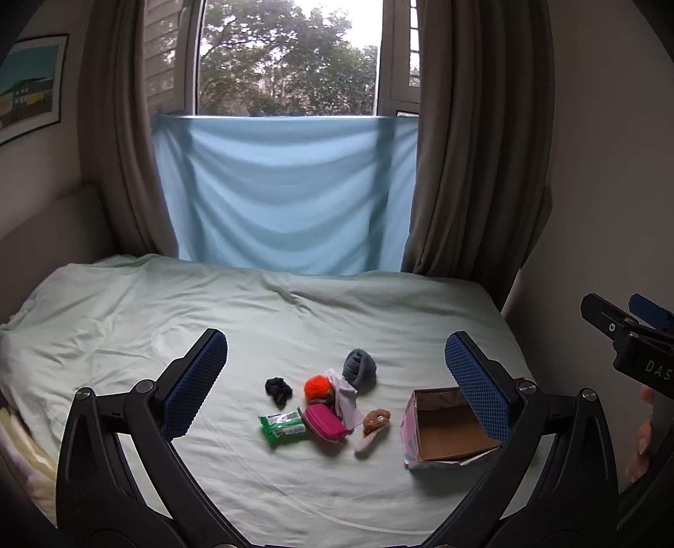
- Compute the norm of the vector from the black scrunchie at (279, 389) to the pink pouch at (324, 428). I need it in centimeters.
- 16.1 cm
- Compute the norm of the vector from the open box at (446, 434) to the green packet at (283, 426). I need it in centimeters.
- 37.9 cm
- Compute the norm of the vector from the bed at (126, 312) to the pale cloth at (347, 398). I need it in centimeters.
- 85.6 cm
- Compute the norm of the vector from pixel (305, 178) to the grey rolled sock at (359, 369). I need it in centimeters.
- 79.0 cm
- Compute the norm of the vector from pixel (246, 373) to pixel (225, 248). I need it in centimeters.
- 77.7 cm
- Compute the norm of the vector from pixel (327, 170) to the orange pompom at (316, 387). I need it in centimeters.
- 82.9 cm
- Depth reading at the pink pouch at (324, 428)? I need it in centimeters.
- 47.4 cm
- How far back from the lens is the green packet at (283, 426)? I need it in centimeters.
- 48.0 cm
